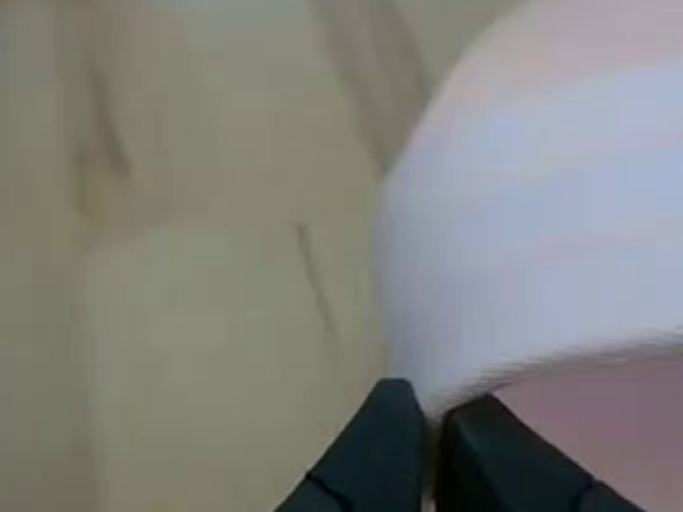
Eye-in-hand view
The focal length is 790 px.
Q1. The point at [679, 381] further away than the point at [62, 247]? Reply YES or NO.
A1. NO.

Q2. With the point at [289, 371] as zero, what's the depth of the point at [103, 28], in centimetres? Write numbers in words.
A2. Twelve centimetres.

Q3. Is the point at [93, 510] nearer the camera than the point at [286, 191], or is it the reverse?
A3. The point at [93, 510].

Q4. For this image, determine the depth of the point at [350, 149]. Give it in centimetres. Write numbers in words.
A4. Twenty-seven centimetres.

